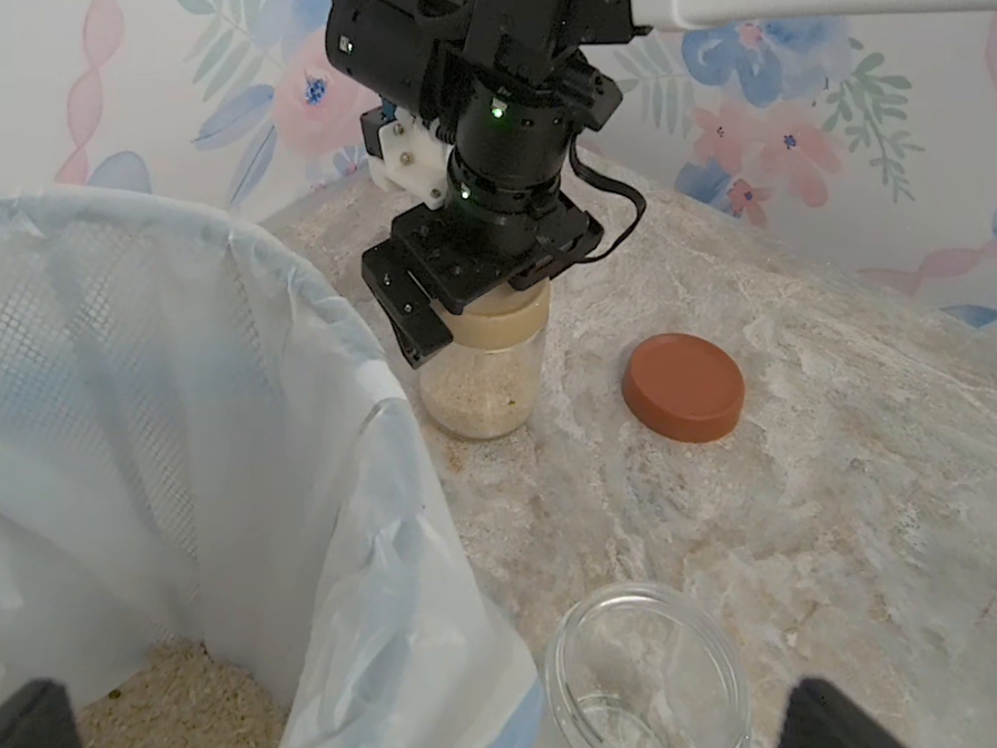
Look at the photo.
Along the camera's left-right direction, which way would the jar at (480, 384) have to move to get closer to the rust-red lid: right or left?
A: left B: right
B
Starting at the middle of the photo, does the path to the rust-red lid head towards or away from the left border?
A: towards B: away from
B
